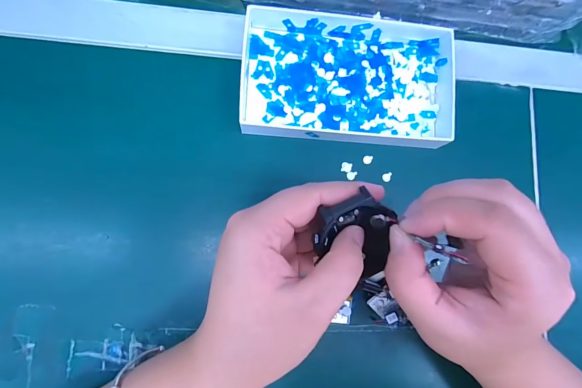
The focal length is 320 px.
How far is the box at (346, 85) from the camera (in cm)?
26.9
